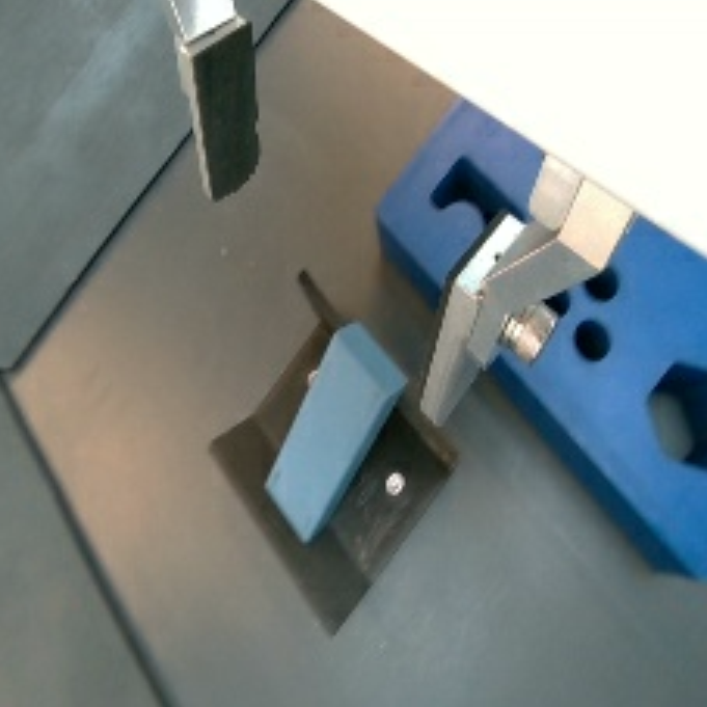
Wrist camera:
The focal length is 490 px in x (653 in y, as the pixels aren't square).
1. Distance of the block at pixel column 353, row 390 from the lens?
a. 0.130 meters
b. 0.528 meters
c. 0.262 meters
c.
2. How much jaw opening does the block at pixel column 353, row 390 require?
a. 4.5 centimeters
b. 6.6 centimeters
a.
